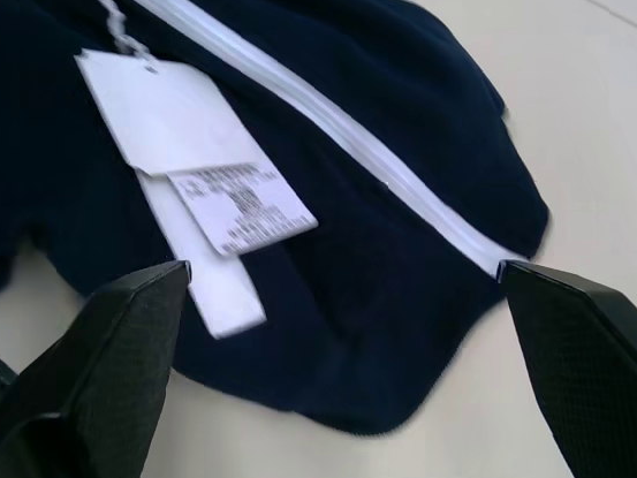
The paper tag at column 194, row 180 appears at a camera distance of 0.17 meters.
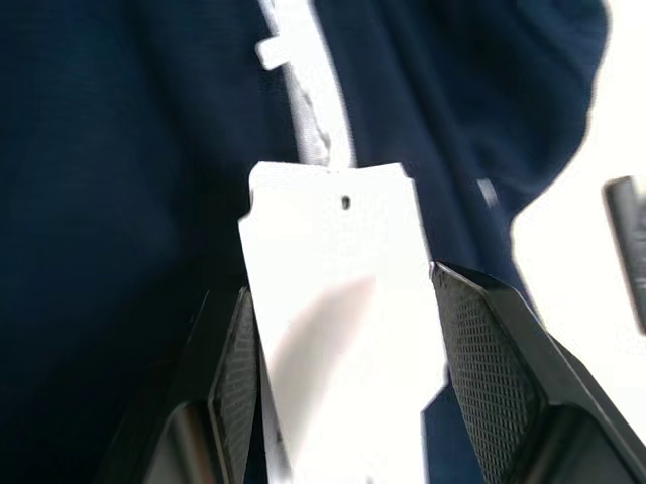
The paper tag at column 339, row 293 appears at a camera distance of 0.10 meters.
